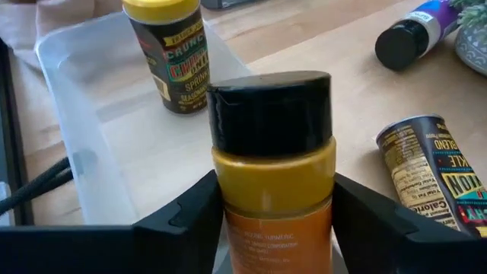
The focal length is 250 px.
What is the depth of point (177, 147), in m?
0.218
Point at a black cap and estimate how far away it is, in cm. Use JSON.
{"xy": [272, 118], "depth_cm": 7.1}
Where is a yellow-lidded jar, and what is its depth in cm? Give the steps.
Pixel: (169, 53)
Endpoints: (146, 58), (207, 47)
Span in the image = √((207 - 146)² + (58 - 47)²) = 62 px
True span ≈ 4.9 cm
Depth = focal length × true span / span in the image = 250 × 4.9 / 62 = 19.8 cm
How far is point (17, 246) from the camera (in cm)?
3.6
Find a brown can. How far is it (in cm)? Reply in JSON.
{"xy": [433, 175], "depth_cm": 16.2}
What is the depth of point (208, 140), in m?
0.222
